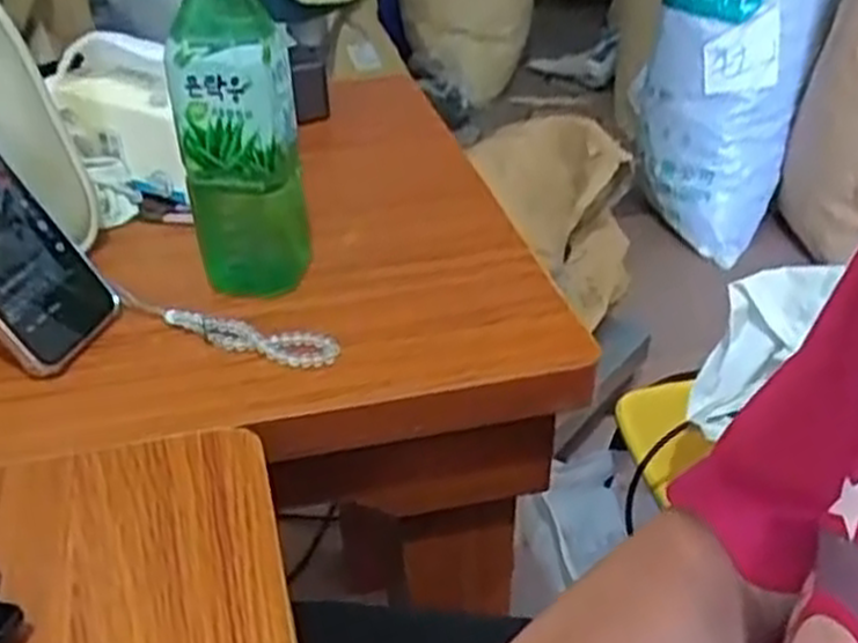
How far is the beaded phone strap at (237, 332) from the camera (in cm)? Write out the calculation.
Edges: (121, 304), (339, 357)
Real span ~ 13.4 cm
Span in the image = sqrt((339 - 121)**2 + (357 - 304)**2) = 224 px
Focal length ~ 930 px
Distance from the camera = focal length * real span / span in the image = 930 * 13.4 / 224 = 55.6 cm
